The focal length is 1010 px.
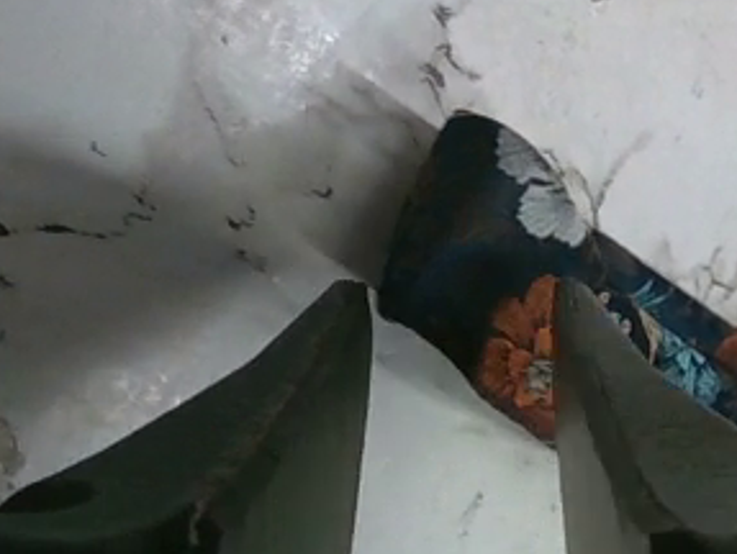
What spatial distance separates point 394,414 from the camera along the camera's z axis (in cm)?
18.4

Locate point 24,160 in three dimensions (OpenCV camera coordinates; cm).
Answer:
(-4.4, -1.6, 13.7)

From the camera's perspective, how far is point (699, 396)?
0.205 meters

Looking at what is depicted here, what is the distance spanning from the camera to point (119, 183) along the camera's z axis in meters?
0.145

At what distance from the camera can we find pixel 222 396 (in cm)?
10.4

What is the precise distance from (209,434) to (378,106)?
8.1 centimetres

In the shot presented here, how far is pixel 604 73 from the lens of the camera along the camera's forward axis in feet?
0.602

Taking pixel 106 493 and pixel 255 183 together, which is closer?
pixel 106 493

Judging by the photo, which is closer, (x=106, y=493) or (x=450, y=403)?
(x=106, y=493)

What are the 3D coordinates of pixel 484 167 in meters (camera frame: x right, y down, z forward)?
(0.017, -0.016, 0.147)

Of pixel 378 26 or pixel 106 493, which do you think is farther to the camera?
pixel 378 26

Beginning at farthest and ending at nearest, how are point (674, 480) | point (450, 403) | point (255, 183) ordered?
point (450, 403) → point (255, 183) → point (674, 480)

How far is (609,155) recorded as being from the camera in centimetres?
19.1

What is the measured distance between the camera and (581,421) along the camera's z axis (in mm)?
103

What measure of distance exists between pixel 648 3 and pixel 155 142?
0.097 metres

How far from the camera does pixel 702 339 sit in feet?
0.704

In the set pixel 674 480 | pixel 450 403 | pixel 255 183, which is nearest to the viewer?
pixel 674 480

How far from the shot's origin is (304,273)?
165 millimetres

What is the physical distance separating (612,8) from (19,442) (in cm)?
12.2

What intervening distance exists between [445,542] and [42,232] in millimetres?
102

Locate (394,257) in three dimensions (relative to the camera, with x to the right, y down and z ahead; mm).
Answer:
(4, -3, 152)

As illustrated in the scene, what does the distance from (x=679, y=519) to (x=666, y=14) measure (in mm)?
144

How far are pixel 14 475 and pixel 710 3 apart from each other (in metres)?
0.149
